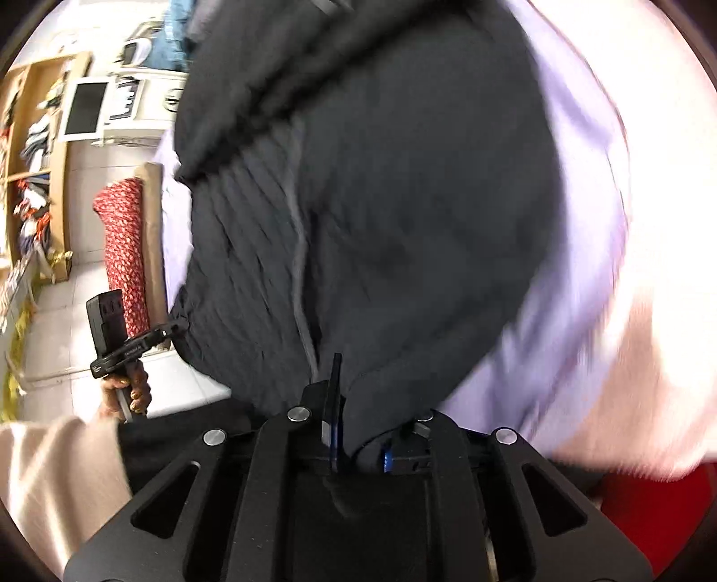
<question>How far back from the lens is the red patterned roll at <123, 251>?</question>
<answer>590 mm</answer>
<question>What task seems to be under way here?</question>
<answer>A gripper seems to be handling or folding a dark garment on a bed.</answer>
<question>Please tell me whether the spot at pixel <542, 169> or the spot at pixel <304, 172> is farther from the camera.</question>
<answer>the spot at pixel <304, 172></answer>
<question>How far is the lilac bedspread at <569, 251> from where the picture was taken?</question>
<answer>104 mm</answer>
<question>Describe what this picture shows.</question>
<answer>A wide-angle view shows a black gripper at a piece of dark clothing lying on lilac fabric, with a hand holding another black device at the left and cluttered shelves behind.</answer>
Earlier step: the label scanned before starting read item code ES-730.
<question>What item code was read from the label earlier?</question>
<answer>ES-730</answer>
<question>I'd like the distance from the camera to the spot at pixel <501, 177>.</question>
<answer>117 mm</answer>
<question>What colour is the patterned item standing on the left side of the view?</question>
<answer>It is red with a lighter pattern.</answer>
